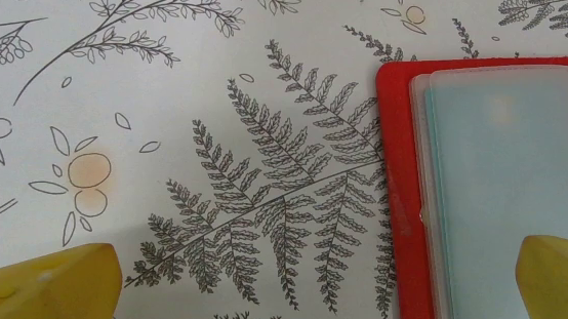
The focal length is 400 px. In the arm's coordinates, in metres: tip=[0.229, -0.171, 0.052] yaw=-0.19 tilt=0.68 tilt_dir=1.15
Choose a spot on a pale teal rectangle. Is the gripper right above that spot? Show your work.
Pale teal rectangle: pixel (491, 205)
Spot straight below the gripper: (295, 241)
Gap right in the image: about 0.065 m
Gap up in the image: about 0.011 m
Image right, in the arm's axes = (cos(yaw), sin(yaw)) = (cos(-0.19), sin(-0.19)) = (0.982, -0.189)
Image up, in the arm's axes = (-sin(yaw), cos(yaw)) = (0.189, 0.982)
Move = gap right * image right + gap up * image up = 0.065 * (0.982, -0.189) + 0.011 * (0.189, 0.982) = (0.066, -0.001) m
Target = tip + move = (0.229, -0.171) + (0.066, -0.001) = (0.295, -0.172) m
Distance to move = sqrt(0.066^2 + (-0.001)^2) = 0.066 m
Lined up (within 0.02 m)? 0.066 >= 0.02, so no
